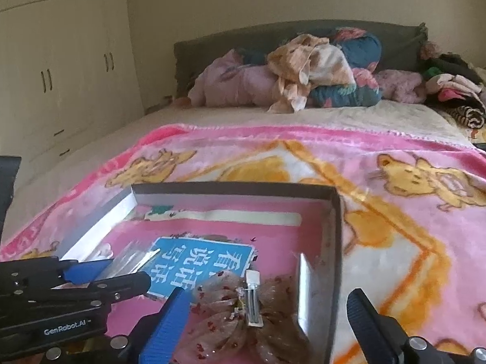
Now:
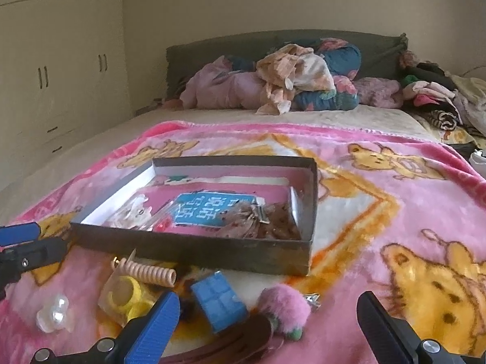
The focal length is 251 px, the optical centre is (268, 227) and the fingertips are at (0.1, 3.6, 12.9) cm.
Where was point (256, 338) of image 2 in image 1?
out of view
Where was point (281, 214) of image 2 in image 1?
[284, 305]
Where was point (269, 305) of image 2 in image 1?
out of view
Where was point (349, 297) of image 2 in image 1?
out of view
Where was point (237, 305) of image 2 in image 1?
out of view
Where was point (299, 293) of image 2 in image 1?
out of view
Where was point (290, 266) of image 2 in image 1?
out of view
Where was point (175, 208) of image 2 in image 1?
[147, 263]
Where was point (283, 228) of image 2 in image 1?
[286, 330]
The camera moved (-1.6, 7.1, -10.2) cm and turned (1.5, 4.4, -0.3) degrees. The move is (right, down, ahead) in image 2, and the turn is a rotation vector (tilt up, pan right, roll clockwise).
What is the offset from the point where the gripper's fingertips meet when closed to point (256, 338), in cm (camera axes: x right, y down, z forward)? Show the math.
Match in image 1: out of view, so can't triangulate
Estimated depth ≈ 15.7 cm
Right of the camera ≈ -0.8 cm
Down from the camera ≈ 7.5 cm
From the fingertips = (right, down, depth) − fingertips = (-0.8, 7.5, 15.7) − (0.1, 3.6, 12.9) = (-0.9, 3.9, 2.8) cm
Would closing now pinch that exact spot? no
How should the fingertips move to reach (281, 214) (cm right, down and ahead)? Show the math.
Match in image 1: (284, 305)
Lens distortion: small
Corrected for the turn = (284, 305) rotated by (-1.5, -4.4, 0.3) degrees = (264, 312)
Shift in y = 312 − 214 = 98 px
Pixels from centre = 312 − 227 = 85 px
Depth = (focal length × move down − pixels from centre × move ahead) / shift = (251 × 7.1 − 85 × (-10.2)) / 98 = (1782.1 − (-867)) / 98 = 2649.1 / 98 = 27.0 cm
Right of the camera = (x − centre x) × depth / focal length = (281 − 268) × 27.0 / 251 = 1.4 cm
Down from the camera = (y − centre y) × depth / focal length = (214 − 227) × 27.0 / 251 = -1.4 cm
From the fingertips = (right, down, depth) − fingertips = (1.4, -1.4, 27.0) − (0.1, 3.6, 12.9) = (1.3, -5.0, 14.1) cm
Would closing now pinch that exact spot? no
